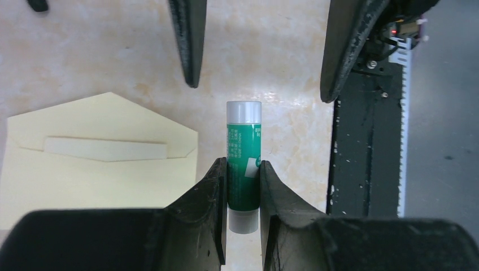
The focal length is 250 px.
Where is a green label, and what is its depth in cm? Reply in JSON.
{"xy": [243, 132], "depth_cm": 12.8}
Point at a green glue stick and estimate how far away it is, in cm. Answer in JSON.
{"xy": [243, 111], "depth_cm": 12.7}
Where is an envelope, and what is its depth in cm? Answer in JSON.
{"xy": [60, 179], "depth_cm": 29.0}
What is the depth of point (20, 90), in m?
0.289
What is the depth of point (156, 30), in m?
0.329
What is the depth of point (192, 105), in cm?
33.0
